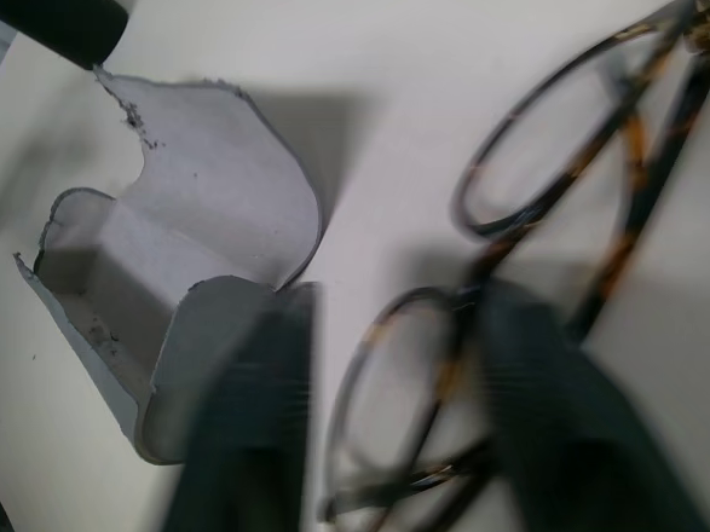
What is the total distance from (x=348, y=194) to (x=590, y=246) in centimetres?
8.0

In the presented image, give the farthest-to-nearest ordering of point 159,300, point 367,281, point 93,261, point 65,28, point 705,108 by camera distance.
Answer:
point 65,28 → point 93,261 → point 159,300 → point 367,281 → point 705,108

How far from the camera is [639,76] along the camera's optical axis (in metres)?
0.11

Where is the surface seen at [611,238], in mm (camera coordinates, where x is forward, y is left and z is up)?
(107, -57, 6)

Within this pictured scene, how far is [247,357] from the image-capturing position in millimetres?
71

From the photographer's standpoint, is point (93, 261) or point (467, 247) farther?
point (93, 261)

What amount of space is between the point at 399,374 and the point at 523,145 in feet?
0.23

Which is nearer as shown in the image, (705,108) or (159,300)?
(705,108)

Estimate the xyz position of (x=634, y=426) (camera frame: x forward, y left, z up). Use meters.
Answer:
(0.065, -0.038, -0.022)

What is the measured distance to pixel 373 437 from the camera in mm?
128

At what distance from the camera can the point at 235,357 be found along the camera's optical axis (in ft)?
0.23

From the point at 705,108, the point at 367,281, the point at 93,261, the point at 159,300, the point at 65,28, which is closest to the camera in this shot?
the point at 705,108

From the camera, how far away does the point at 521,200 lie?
0.402 ft

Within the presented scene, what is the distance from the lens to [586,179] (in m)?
0.12

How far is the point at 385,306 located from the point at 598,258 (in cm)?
5.7

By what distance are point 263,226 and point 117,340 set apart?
0.08 meters

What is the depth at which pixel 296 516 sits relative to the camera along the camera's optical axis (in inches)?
2.67

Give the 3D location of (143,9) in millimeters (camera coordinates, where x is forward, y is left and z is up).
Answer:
(390, 174, 212)

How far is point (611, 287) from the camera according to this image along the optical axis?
10.3 cm

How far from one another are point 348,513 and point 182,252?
128 mm

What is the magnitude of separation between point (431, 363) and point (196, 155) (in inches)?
5.83

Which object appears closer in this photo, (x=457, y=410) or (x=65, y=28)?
(x=457, y=410)

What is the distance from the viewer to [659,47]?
11.4 centimetres
